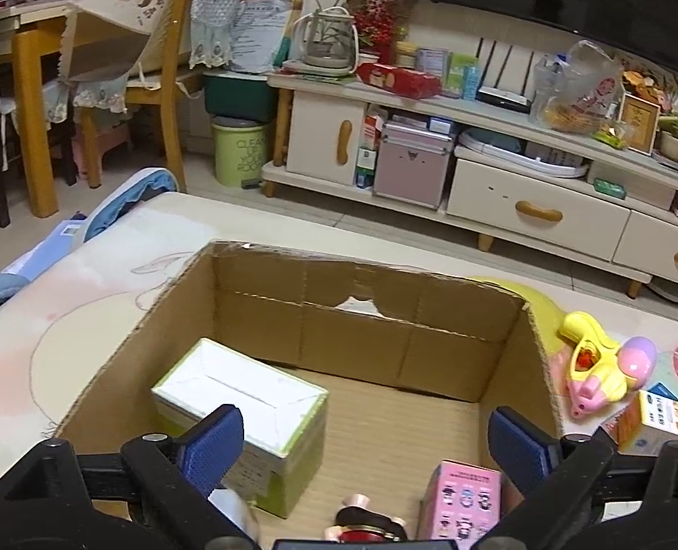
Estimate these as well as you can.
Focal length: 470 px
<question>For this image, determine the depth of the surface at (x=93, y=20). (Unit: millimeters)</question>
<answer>1043</answer>
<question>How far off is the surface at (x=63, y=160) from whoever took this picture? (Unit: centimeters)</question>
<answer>146.4</answer>
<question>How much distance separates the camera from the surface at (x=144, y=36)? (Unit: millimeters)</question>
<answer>1182</answer>
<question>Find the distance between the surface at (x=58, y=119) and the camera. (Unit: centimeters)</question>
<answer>128.3</answer>
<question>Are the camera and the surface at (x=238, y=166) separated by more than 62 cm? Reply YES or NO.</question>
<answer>YES</answer>
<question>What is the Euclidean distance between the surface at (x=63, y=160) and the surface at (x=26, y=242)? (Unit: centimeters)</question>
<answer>39.0</answer>
